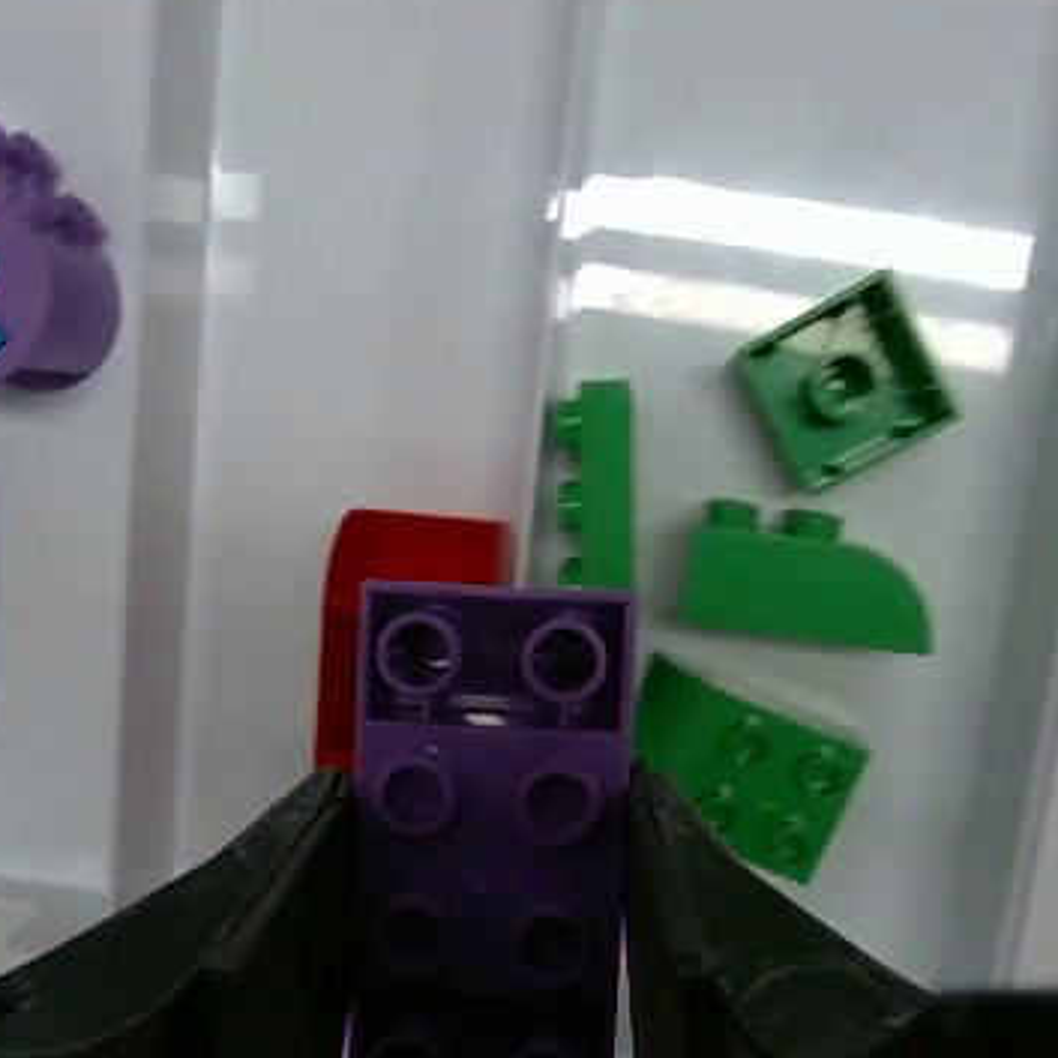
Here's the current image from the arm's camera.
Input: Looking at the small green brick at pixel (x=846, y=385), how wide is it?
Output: roughly 3.2 cm
